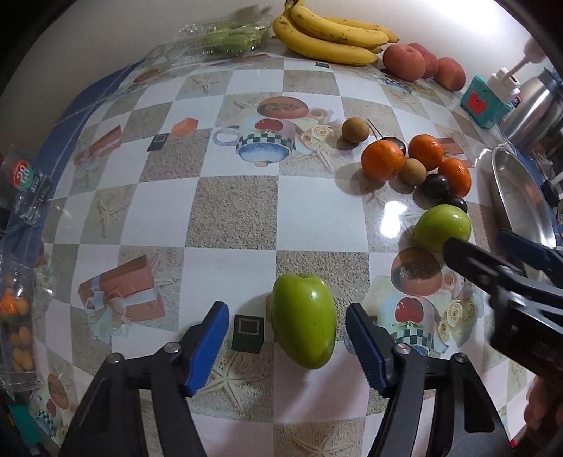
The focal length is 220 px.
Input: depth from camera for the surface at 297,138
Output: The estimated depth of the surface at 297,138 from the camera is 0.180 metres.
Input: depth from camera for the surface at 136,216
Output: The estimated depth of the surface at 136,216 from the camera is 0.154 metres.
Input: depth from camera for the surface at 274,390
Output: The estimated depth of the surface at 274,390 from the camera is 0.121 metres.
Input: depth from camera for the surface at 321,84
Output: The estimated depth of the surface at 321,84 from the camera is 0.206 metres.
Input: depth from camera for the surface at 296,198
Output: The estimated depth of the surface at 296,198 from the camera is 0.161 metres.
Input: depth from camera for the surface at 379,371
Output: The estimated depth of the surface at 379,371 from the camera is 0.062 metres.
